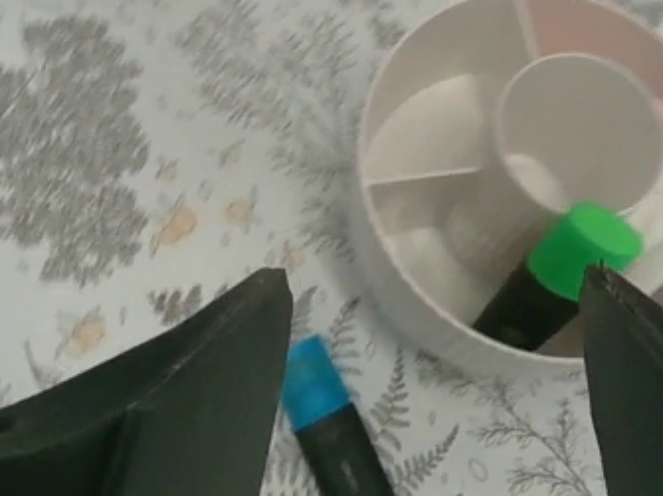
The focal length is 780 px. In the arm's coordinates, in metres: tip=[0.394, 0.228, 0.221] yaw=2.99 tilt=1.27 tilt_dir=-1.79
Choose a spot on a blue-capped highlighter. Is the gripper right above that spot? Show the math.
Blue-capped highlighter: pixel (329, 427)
Going straight down, the gripper lands at: (348, 401)
Error right in the picture: about -0.008 m
Error up in the picture: about -0.010 m
Picture right, in the arm's axes = (cos(yaw), sin(yaw)) = (cos(2.99), sin(2.99)) = (-0.989, 0.151)
Picture up, in the arm's axes = (-sin(yaw), cos(yaw)) = (-0.151, -0.989)
Move = error right * picture right + error up * picture up = -0.008 * (-0.989, 0.151) + (-0.010) * (-0.151, -0.989) = (0.009, 0.009) m
Target = tip + move = (0.394, 0.228) + (0.009, 0.009) = (0.403, 0.237) m
Length of the move = sqrt(0.009^2 + 0.009^2) = 0.013 m
Lined up (within 0.02 m)? 0.013 < 0.02, so yes
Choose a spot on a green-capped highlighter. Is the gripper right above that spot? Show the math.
Green-capped highlighter: pixel (535, 303)
Going straight down, the gripper lands at: (348, 401)
Error right in the picture: about 0.057 m
Error up in the picture: about 0.026 m
Picture right, in the arm's axes = (cos(yaw), sin(yaw)) = (cos(2.99), sin(2.99)) = (-0.989, 0.151)
Picture up, in the arm's axes = (-sin(yaw), cos(yaw)) = (-0.151, -0.989)
Move = error right * picture right + error up * picture up = 0.057 * (-0.989, 0.151) + 0.026 * (-0.151, -0.989) = (-0.060, -0.017) m
Target = tip + move = (0.394, 0.228) + (-0.060, -0.017) = (0.334, 0.211) m
Length of the move = sqrt((-0.060)^2 + (-0.017)^2) = 0.062 m
Lined up (within 0.02 m)? 0.062 >= 0.02, so no
